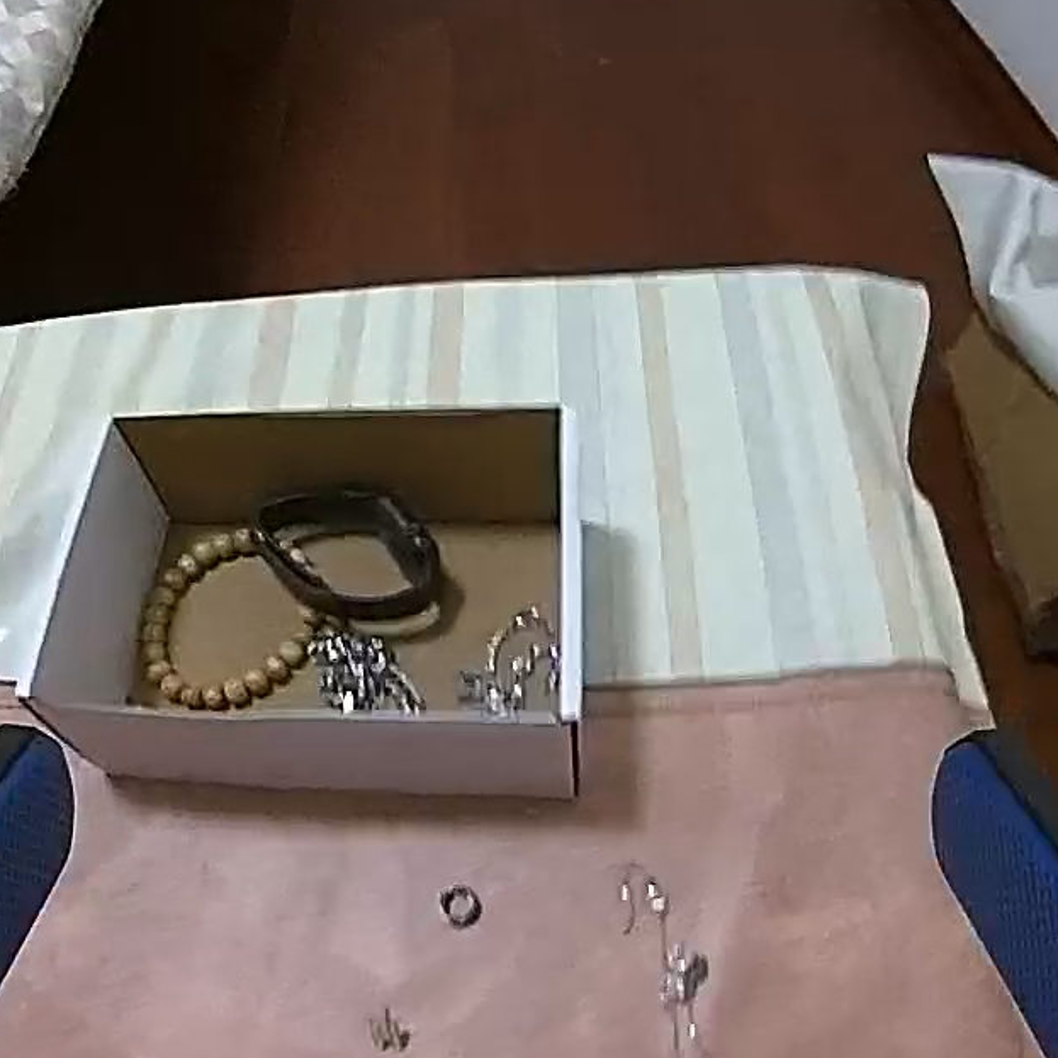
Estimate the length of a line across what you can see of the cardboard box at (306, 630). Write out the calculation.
Physical size ≈ 13.5 cm
Opposite edges: (301, 788), (313, 412)
Size in pixels = √((313 − 301)² + (788 − 412)²) = 376 px
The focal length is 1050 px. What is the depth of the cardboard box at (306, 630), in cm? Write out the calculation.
Depth = focal length × physical size ÷ size in pixels = 1050 × 13.5 ÷ 376 = 37.7 cm
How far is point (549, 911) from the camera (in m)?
0.324
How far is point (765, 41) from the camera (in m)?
1.435
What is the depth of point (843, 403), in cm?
44.6
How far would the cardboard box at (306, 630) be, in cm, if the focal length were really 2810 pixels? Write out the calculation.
Depth = focal length × physical size ÷ size in pixels = 2810 × 13.5 ÷ 376 = 100.9 cm
